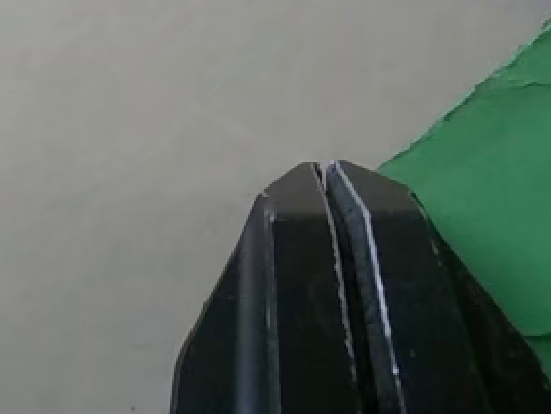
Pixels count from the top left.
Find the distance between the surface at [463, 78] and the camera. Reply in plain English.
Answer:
Its depth is about 4.2 inches.
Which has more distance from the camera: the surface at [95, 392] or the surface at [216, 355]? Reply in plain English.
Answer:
The surface at [95, 392] is further.
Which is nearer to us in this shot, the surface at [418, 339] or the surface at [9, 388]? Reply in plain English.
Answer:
Pretty sure it's the surface at [418, 339].
